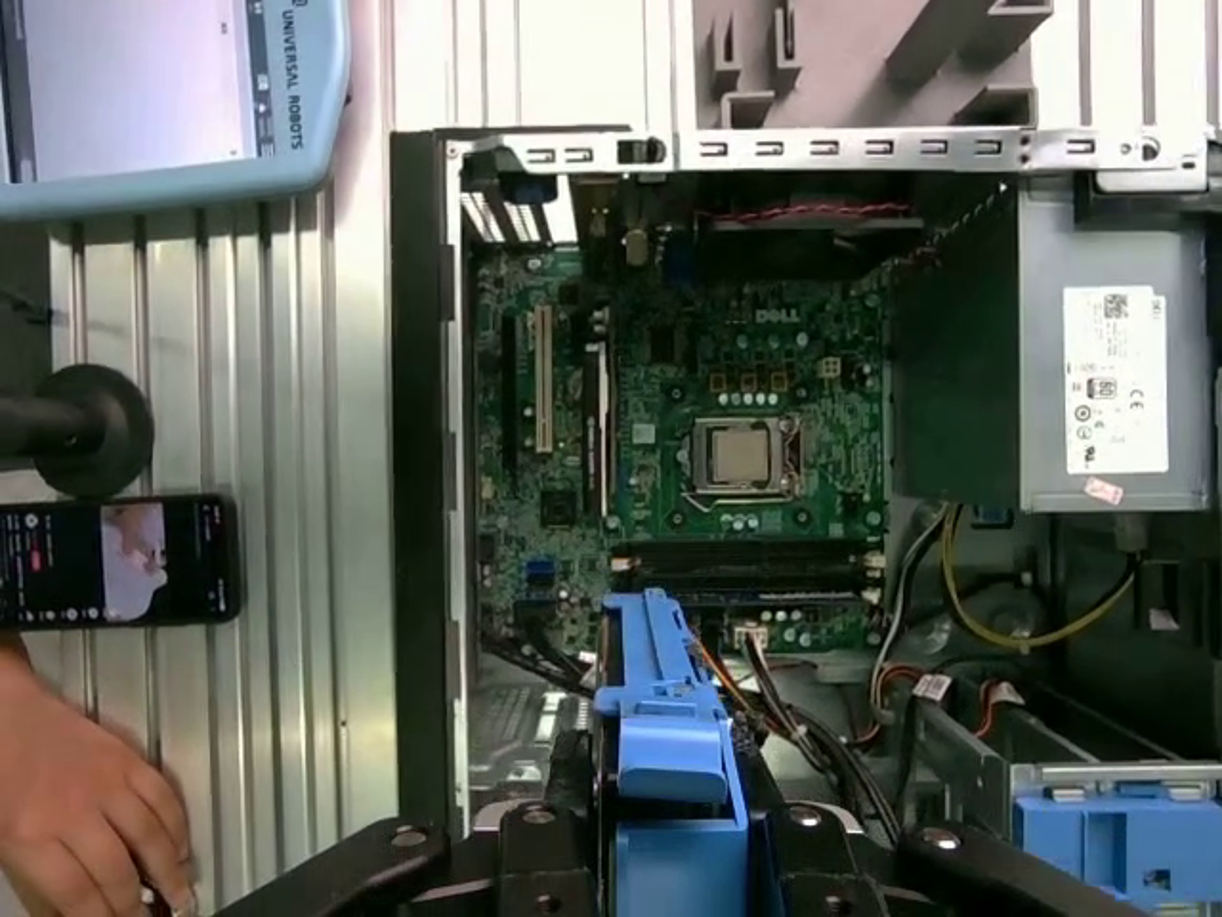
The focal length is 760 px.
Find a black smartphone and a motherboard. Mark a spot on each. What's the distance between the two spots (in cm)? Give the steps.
Black smartphone: pixel (146, 562), depth ≈ 46.1 cm
Motherboard: pixel (680, 434), depth ≈ 45.2 cm
Gap across the image ≈ 33.7 cm
Depth gap = 46.1 - 45.2 = 0.9 cm
Distance = √(gap across the image² + depth gap²) = √(33.7² + 0.9²) = 33.7 cm
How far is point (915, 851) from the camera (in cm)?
10.4
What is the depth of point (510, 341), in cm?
44.7
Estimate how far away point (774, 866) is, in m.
0.10
